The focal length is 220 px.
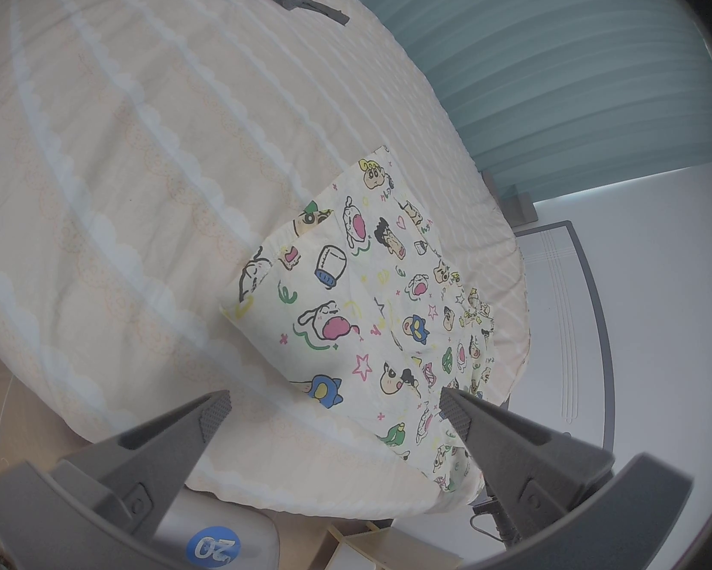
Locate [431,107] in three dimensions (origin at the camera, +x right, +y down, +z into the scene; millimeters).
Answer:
(299, -667, 692)

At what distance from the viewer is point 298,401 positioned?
16.2 centimetres

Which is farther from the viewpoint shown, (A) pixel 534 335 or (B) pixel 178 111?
(A) pixel 534 335

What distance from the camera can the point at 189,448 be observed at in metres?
0.06

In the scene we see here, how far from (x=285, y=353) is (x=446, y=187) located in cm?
57.1

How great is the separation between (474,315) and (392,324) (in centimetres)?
28.6

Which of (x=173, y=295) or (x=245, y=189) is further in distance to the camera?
(x=245, y=189)

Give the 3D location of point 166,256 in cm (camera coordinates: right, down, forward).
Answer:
(-11.6, -1.8, 10.8)

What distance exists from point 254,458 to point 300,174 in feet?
0.81

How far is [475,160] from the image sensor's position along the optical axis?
134.2 centimetres

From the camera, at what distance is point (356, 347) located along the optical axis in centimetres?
19.0

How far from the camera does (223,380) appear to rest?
0.407 ft

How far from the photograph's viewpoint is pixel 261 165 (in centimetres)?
17.0

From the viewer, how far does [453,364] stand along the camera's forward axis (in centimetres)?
38.2

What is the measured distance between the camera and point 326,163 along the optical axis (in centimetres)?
22.6

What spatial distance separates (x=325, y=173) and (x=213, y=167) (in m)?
0.12

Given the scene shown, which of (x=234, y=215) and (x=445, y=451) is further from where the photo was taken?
(x=445, y=451)

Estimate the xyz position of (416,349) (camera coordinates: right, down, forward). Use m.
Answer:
(0.083, 0.087, 0.292)

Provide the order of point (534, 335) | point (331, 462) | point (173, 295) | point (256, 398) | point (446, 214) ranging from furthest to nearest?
point (534, 335) > point (446, 214) > point (331, 462) > point (256, 398) > point (173, 295)

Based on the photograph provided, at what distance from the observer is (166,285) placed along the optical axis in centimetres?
10.6

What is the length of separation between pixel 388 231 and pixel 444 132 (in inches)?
28.54

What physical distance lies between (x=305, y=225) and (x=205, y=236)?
0.07 metres

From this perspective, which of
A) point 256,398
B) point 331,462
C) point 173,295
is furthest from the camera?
point 331,462
